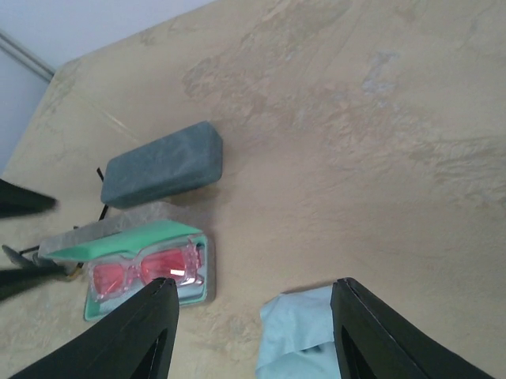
To get my fingers lined up with the open case @ column 190, row 290, which way and how far do I move sideways? Measure in metres. No need to be exact. Answer: left: 0.06
To get my fingers lined up with the closed case @ column 162, row 164, which way and how far do I move sideways? Measure in metres. No need to be exact. Answer: left: 0.11
To get my fingers lined up with the light blue cloth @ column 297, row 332, which way and how far do I move sideways? Measure in metres. No need to be exact. Answer: right: 0.03
wrist view, fingers at the light blue cloth, up or down? Answer: down
